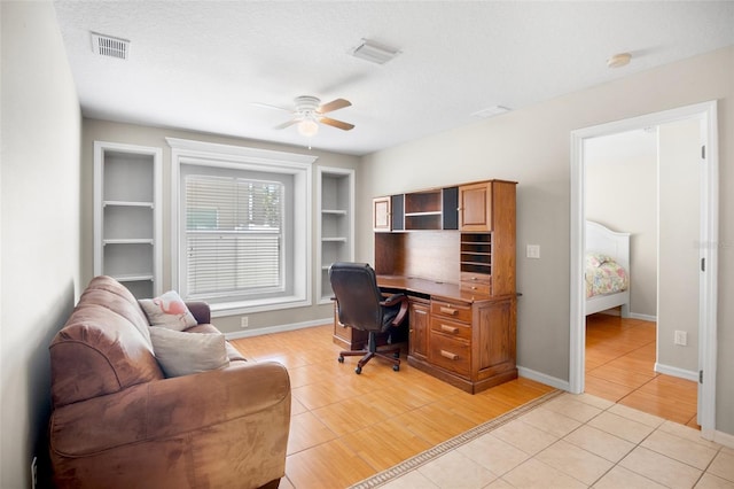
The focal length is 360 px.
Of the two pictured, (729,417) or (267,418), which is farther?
(729,417)

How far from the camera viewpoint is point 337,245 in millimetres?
5828

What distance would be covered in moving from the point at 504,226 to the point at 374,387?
184 cm

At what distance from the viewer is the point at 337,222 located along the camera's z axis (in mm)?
5832

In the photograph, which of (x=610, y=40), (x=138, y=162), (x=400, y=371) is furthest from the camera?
(x=138, y=162)

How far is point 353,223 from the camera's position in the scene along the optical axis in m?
5.58

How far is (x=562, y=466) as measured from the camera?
2070 millimetres

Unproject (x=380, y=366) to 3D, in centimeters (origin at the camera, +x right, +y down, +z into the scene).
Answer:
(13, 122, 364)

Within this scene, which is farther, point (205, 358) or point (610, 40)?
point (610, 40)

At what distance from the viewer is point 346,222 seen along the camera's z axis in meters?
5.63

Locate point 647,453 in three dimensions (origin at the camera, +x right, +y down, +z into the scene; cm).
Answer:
(169, 126, 219)

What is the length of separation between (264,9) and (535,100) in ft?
7.90

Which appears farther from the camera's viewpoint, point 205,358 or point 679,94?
point 679,94

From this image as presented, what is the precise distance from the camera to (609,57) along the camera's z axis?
7.99 feet

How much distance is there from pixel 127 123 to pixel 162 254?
1446 mm

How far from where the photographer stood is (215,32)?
2164mm

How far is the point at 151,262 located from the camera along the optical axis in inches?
167

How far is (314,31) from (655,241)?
6.03 m

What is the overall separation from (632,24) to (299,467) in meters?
3.16

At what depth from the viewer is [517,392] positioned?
307cm

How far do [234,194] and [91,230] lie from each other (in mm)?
1665

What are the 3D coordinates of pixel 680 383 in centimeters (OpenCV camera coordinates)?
(275, 122, 319)

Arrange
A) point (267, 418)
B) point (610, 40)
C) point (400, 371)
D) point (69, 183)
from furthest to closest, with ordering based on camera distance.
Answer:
1. point (400, 371)
2. point (69, 183)
3. point (610, 40)
4. point (267, 418)
